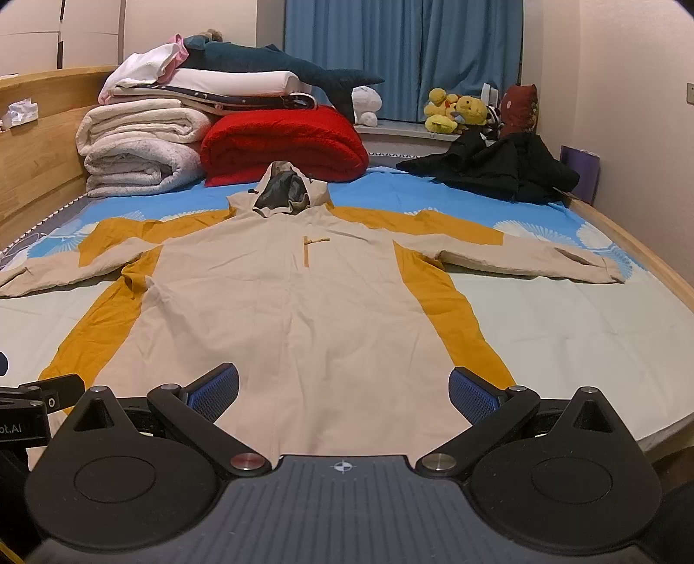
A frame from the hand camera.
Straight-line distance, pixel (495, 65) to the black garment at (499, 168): 139.0 centimetres.
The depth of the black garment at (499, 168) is 104.3 centimetres.
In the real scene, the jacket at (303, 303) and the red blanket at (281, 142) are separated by 73.4 centimetres, point to point.
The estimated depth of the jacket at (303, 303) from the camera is 47.0 centimetres.
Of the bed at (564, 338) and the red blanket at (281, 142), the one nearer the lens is the bed.
